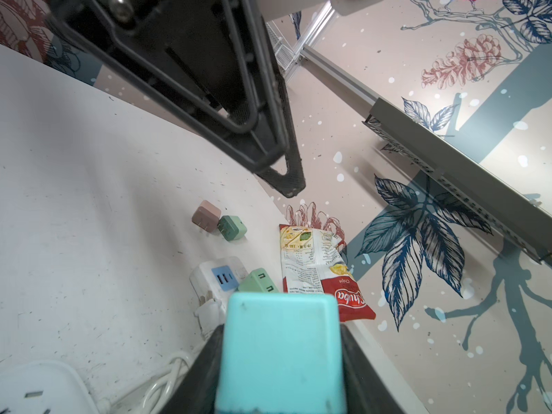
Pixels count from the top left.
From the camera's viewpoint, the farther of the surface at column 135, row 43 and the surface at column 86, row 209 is the surface at column 86, row 209.
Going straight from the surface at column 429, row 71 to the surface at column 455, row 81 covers 0.071 metres.
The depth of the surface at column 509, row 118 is 0.512 metres.
